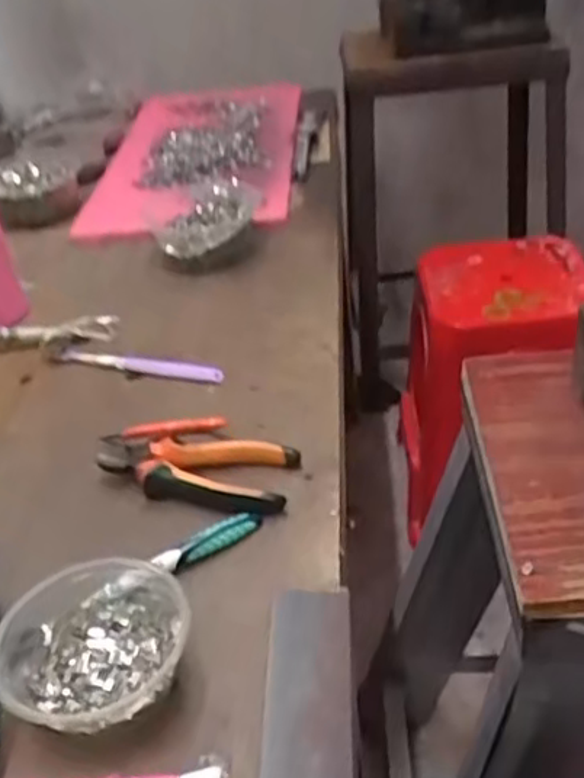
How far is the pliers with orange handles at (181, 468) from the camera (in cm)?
62.5
